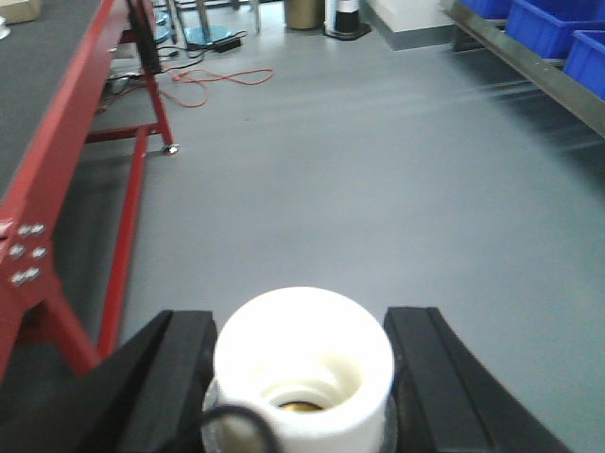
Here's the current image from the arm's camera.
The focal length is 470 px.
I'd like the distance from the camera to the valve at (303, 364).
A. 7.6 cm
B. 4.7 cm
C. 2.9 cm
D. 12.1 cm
D.
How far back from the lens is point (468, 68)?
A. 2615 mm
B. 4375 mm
A.
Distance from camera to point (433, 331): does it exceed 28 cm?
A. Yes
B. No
B.
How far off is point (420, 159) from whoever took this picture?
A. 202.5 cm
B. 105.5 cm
A.
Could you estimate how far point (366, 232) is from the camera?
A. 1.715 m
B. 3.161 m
A.
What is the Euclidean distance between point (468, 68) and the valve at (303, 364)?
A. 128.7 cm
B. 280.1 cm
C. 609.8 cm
B.
